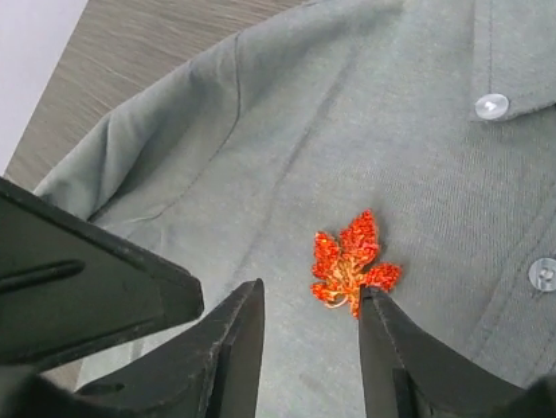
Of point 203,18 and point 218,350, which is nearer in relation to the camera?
point 218,350

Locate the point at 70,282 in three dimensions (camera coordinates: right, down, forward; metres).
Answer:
(-0.055, 0.020, 0.142)

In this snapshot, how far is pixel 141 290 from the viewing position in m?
0.149

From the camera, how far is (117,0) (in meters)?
0.436

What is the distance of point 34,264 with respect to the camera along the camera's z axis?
0.139 m

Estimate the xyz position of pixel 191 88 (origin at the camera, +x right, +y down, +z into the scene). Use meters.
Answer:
(-0.045, -0.064, 0.285)

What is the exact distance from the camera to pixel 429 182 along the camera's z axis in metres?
0.212

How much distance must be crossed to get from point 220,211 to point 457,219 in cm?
13.3

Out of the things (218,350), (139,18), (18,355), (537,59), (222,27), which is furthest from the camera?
(139,18)

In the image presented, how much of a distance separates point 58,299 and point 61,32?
44.5cm

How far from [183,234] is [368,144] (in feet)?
0.399

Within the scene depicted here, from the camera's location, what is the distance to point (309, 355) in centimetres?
22.8

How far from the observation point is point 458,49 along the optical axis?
217 mm

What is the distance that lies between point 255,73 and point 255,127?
0.028 metres

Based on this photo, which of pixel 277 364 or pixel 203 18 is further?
pixel 203 18

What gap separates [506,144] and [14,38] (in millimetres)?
460

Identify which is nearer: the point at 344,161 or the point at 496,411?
the point at 496,411

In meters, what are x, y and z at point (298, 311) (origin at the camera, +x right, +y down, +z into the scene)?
(0.010, 0.046, 0.238)

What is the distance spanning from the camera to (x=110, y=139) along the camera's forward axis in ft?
0.996

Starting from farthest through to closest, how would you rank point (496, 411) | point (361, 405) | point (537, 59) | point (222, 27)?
point (222, 27), point (361, 405), point (537, 59), point (496, 411)

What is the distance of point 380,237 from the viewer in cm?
21.9

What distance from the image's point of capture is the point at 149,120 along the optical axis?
0.976ft

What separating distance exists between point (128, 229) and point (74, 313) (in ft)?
0.601
